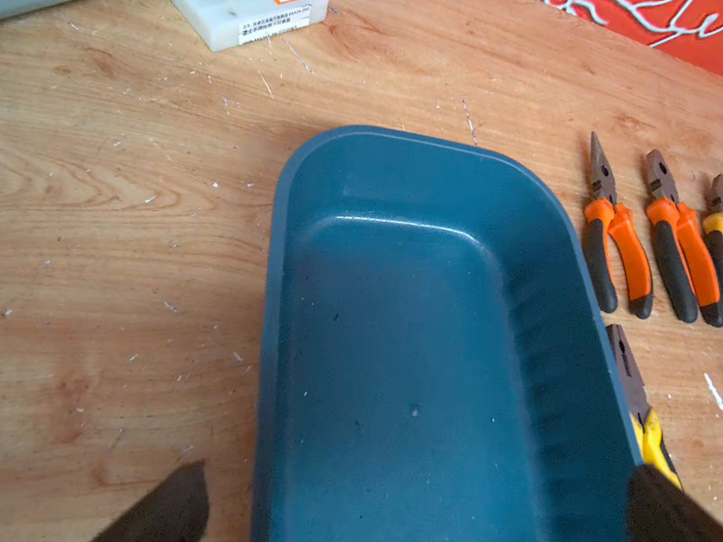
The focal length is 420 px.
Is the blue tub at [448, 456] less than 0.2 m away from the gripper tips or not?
yep

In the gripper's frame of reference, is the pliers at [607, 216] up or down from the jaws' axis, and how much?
The up/down move of the end effector in its own frame that lines it up with the pliers at [607, 216] is 0.044 m down.

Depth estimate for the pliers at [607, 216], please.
Roughly 0.336 m from the viewpoint.

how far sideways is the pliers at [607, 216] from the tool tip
0.157 m right to line up with the pliers at [607, 216].

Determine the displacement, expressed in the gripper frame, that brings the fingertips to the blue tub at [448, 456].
Measured from the fingertips in the gripper's frame, the blue tub at [448, 456] lies 0.020 m right, 0.104 m down and 0.088 m forward.

